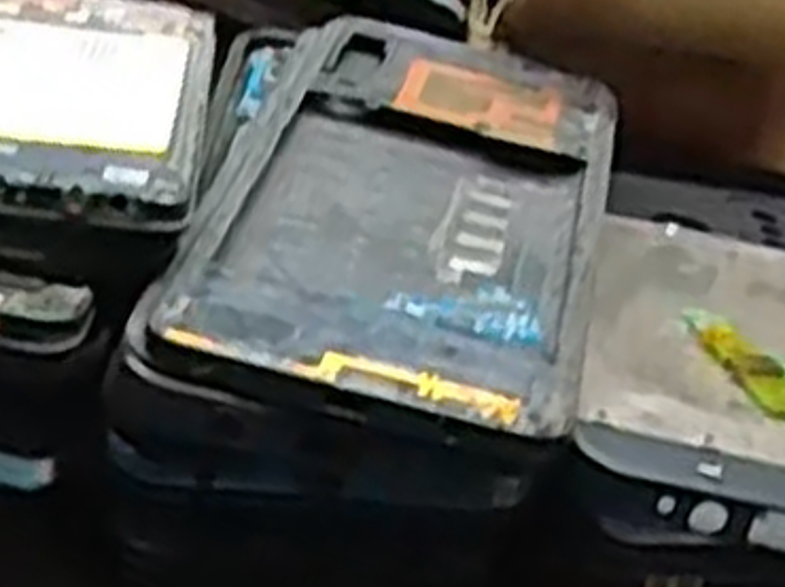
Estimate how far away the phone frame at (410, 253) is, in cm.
31.4
